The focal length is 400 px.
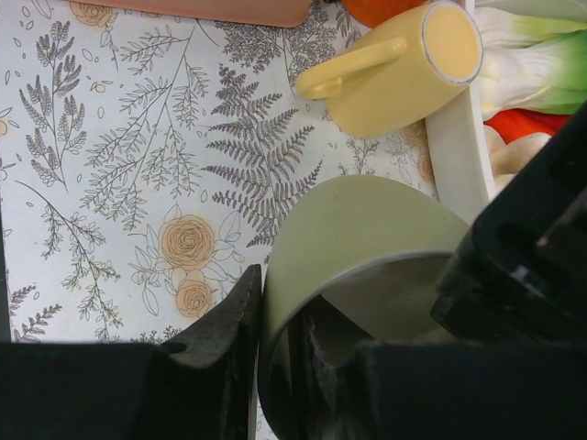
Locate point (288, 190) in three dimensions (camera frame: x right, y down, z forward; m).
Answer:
(-0.004, -0.024, 0.321)

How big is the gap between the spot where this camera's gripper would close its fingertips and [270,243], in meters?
0.163

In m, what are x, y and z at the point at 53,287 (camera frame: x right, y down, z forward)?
(-0.154, 0.043, 0.247)

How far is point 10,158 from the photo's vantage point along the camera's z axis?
0.789 feet

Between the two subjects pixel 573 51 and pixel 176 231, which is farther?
pixel 573 51

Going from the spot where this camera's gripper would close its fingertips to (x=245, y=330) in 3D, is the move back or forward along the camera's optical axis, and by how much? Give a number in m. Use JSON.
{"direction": "back", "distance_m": 0.063}

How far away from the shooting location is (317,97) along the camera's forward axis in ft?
1.057

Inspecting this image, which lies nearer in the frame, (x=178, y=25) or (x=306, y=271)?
(x=306, y=271)

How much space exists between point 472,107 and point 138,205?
25.5 cm

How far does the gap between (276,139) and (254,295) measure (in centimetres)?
22.5

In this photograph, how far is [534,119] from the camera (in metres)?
0.399

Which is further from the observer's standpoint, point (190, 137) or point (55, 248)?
point (190, 137)

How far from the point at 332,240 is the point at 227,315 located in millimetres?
35

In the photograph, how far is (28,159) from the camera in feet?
0.802

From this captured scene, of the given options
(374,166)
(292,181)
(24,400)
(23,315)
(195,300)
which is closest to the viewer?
(24,400)

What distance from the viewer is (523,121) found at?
38.7 cm

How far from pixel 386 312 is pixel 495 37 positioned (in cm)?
32.5

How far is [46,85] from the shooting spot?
25.1 cm

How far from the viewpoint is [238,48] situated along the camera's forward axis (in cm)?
30.9

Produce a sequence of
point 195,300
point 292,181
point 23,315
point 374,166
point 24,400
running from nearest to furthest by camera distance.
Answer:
point 24,400
point 23,315
point 195,300
point 292,181
point 374,166

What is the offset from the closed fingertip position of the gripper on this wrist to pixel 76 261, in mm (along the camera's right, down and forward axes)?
(-136, 7, 104)

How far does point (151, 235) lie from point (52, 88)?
0.115 m

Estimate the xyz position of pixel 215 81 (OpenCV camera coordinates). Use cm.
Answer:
(-5.9, -10.6, 30.0)

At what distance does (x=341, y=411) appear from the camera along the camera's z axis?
0.163 feet

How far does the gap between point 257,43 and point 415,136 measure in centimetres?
17.0

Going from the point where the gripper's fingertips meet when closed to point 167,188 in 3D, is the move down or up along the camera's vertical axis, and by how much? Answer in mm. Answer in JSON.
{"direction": "up", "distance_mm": 43}

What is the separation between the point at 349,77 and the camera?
0.299 m
